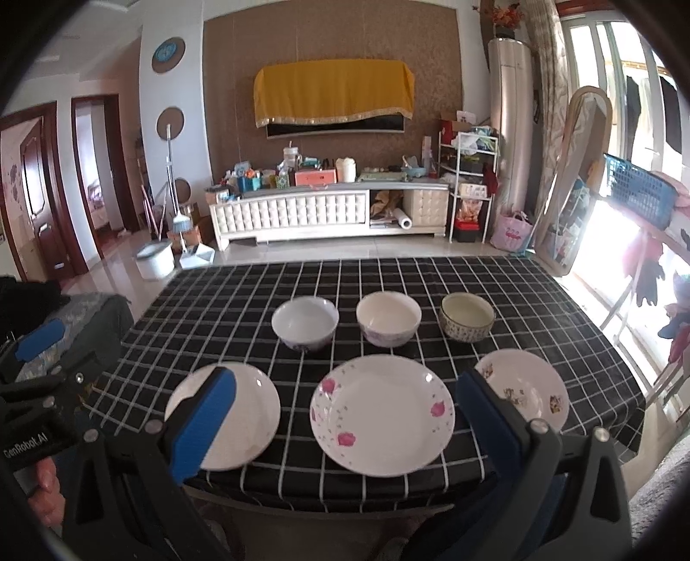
Need the farther of the dark-patterned bowl @ 467,317 and the small patterned plate @ 524,389 from the camera.
[A] the dark-patterned bowl
[B] the small patterned plate
[A] the dark-patterned bowl
Does the cream bowl @ 388,318 measure less than 60 mm from side to side?
[A] No
[B] Yes
[A] No
camera to the pink-flowered plate @ 382,414 distance pls
[A] 1461 mm
[B] 324 mm
[C] 688 mm
[D] 153 mm
[B] 324 mm
To pick up the white bowl @ 305,324, how wide is it across?
[A] 210 mm
[B] 110 mm
[C] 57 mm
[B] 110 mm
distance from camera to the cream bowl @ 388,318?
[A] 462 mm
[B] 253 mm
[A] 462 mm
For this photo, is the black-and-white checked table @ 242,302 or the TV cabinet closer to the camera?
[A] the TV cabinet
[B] the black-and-white checked table
[B] the black-and-white checked table
